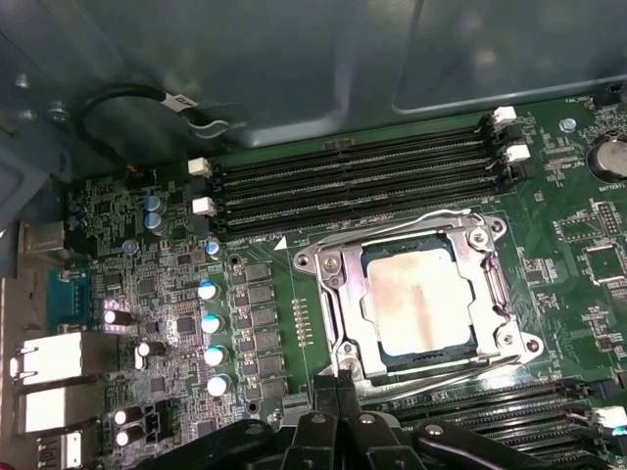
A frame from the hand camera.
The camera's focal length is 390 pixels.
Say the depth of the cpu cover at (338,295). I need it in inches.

6.9 in

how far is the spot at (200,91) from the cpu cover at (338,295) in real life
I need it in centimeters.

10.5 cm

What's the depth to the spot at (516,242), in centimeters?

18.4 cm

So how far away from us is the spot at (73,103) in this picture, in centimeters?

14.6 cm

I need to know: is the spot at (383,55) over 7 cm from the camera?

yep

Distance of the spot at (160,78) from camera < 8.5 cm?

nope

